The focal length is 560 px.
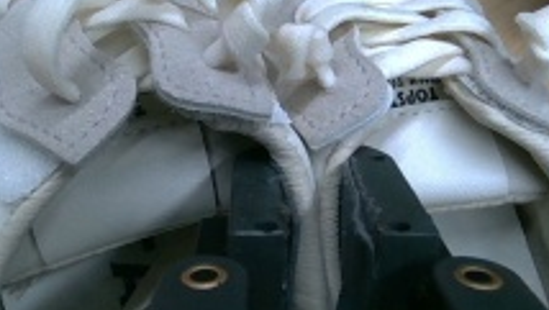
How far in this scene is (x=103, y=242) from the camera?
0.301 feet

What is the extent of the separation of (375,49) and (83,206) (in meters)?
0.064

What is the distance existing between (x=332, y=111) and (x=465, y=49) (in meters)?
0.037

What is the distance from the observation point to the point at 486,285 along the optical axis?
70 mm

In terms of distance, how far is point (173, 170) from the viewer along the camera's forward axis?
0.312ft

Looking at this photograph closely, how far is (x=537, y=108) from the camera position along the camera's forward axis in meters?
0.106

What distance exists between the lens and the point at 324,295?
90 millimetres

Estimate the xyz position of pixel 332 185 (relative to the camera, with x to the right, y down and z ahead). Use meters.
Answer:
(0.010, 0.005, 0.096)

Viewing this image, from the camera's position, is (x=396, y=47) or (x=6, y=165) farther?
(x=396, y=47)

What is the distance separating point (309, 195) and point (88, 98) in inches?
1.54

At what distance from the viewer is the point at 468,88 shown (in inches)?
4.39

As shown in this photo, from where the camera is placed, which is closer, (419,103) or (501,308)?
(501,308)

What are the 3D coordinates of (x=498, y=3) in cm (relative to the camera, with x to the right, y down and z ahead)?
(9.6, -6.5, 24.3)

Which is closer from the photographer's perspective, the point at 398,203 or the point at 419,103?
the point at 398,203

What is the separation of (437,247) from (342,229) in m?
0.018

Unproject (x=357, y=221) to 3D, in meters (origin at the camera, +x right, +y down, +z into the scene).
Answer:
(0.013, 0.010, 0.085)

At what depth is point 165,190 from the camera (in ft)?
0.309

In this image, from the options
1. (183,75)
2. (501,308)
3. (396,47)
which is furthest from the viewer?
(396,47)

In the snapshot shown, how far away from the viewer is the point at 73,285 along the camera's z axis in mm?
96

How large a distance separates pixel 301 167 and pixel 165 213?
0.95 inches

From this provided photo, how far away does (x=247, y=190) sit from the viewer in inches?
3.38

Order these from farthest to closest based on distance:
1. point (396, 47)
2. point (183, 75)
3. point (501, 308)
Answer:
point (396, 47)
point (183, 75)
point (501, 308)
